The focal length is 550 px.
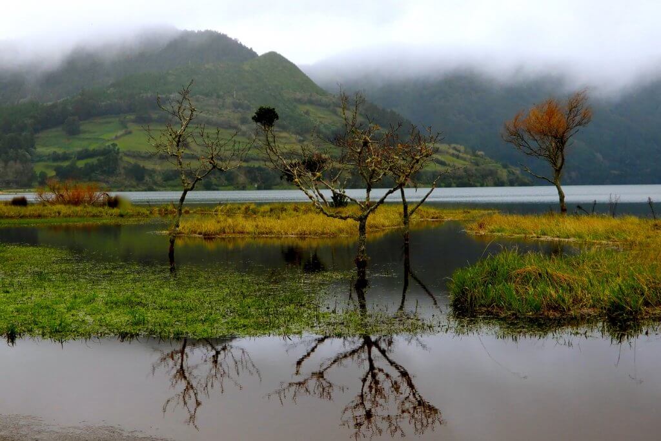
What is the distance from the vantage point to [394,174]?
31219mm

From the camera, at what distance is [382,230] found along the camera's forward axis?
49375mm

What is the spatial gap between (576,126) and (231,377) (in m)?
48.8

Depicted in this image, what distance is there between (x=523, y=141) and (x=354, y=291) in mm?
40524

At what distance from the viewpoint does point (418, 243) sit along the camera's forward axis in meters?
38.1

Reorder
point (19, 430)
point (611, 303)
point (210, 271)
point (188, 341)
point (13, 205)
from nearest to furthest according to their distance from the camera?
1. point (19, 430)
2. point (188, 341)
3. point (611, 303)
4. point (210, 271)
5. point (13, 205)

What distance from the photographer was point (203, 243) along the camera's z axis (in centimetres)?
3894

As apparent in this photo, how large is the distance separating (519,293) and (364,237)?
33.9ft

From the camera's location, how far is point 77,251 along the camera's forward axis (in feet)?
111

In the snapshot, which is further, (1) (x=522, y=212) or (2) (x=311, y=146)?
(1) (x=522, y=212)

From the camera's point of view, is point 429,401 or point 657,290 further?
point 657,290

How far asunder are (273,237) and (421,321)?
28.1m

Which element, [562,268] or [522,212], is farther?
[522,212]

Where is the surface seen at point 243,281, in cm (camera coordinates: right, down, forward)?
(-359, 251, 2294)

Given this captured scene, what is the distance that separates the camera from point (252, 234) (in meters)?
44.5

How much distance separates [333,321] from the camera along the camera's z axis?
52.1 ft

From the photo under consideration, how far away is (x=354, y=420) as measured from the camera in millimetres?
9133

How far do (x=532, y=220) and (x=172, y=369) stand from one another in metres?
40.7

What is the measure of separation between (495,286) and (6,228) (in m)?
48.9

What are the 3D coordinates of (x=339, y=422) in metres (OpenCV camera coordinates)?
(0.14, 3.29, 9.04)

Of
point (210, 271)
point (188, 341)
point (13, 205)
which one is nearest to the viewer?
point (188, 341)

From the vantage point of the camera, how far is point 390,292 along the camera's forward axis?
20.9 meters

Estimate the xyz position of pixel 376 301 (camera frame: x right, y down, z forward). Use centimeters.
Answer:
(157, 278, 1911)
